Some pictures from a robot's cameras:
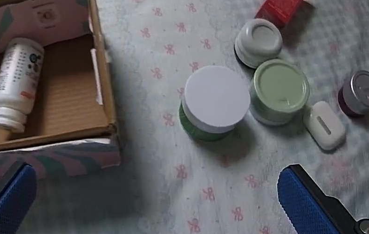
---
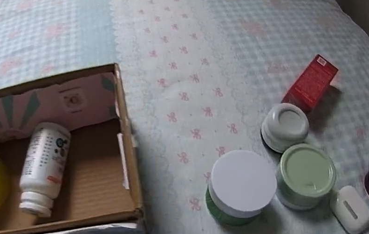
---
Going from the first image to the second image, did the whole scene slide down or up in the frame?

down

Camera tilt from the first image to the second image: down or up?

up

